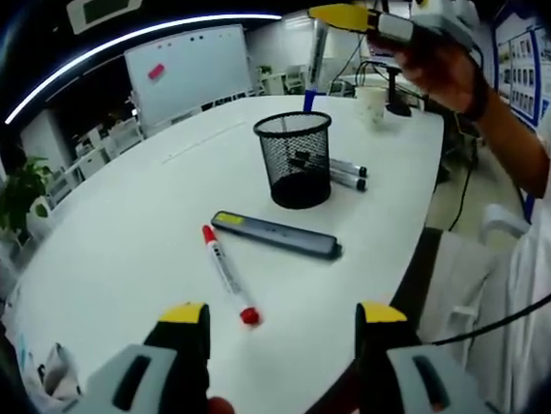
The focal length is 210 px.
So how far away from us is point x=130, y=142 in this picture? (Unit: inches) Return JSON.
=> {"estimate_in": 101.2}
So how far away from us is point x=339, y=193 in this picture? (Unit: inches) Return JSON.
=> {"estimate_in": 10.0}
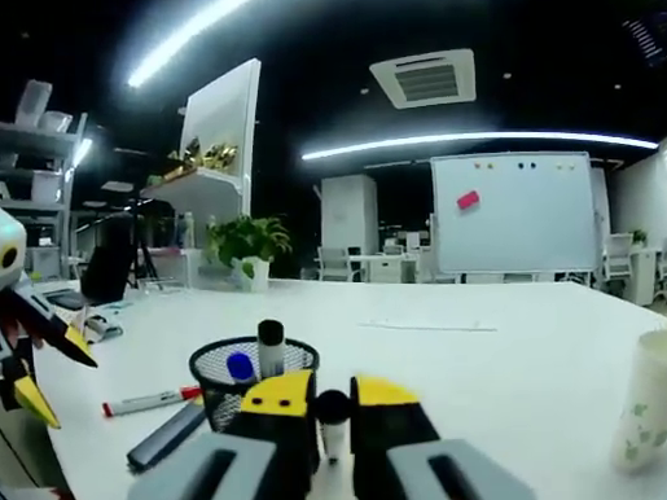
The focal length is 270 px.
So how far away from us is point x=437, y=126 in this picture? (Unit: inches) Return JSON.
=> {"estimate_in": 139.9}
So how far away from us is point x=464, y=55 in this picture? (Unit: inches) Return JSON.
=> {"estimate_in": 66.2}
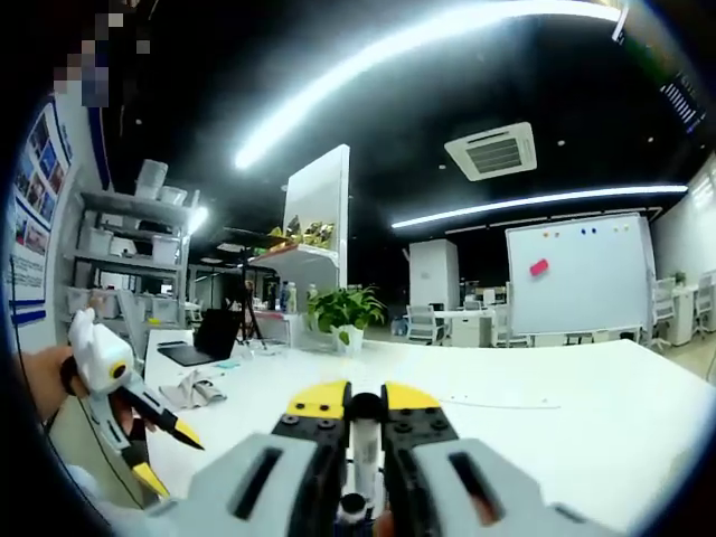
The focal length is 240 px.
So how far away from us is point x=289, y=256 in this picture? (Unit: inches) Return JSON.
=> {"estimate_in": 53.1}
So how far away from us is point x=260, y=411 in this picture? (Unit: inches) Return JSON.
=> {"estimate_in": 15.9}
